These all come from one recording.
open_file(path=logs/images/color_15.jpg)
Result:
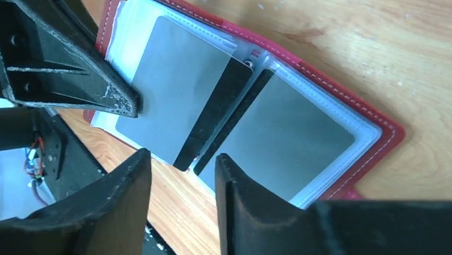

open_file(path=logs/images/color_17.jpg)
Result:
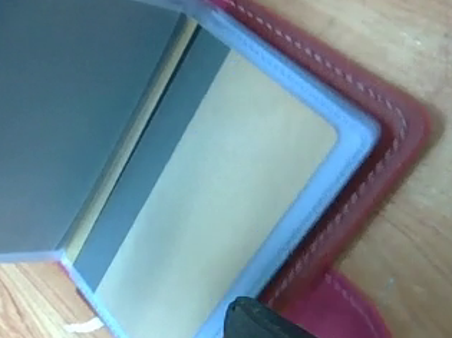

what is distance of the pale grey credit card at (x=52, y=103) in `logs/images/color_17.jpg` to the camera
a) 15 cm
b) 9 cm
a
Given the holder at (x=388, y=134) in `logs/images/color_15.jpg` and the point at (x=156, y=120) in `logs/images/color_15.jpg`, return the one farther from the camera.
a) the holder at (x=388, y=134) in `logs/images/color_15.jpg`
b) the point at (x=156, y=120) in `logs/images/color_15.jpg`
b
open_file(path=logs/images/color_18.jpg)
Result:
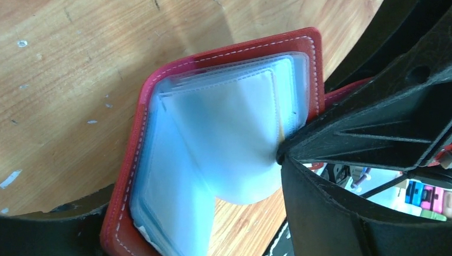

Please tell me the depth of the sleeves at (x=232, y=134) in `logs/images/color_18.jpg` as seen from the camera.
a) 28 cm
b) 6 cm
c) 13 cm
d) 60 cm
c
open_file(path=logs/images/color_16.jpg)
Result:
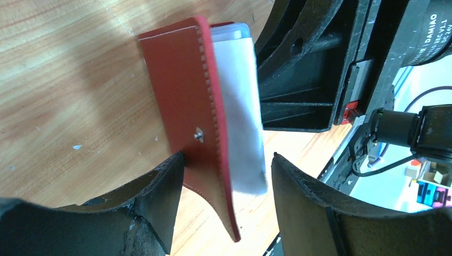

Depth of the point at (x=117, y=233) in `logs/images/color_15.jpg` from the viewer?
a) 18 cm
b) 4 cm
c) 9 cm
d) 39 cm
c
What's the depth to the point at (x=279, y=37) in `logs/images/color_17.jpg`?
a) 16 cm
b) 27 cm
a
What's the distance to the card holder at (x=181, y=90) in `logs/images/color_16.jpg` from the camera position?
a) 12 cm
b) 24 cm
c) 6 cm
a
